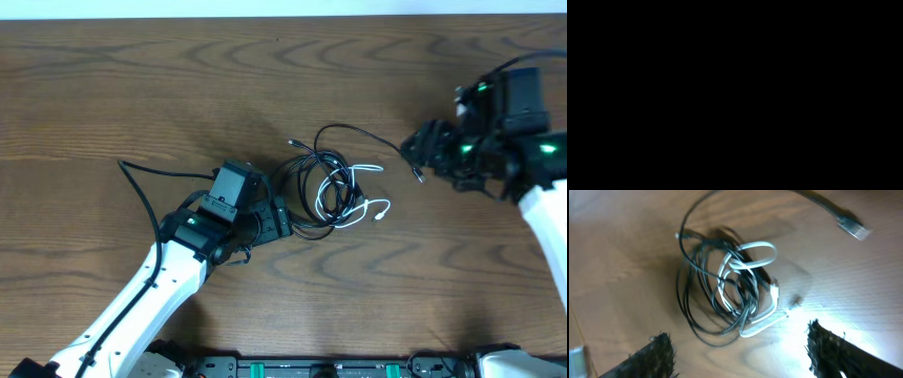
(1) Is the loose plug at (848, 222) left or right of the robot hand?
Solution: right
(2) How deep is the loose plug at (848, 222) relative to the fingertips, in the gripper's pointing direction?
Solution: 136 mm
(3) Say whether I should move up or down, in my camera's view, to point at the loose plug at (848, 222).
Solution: up
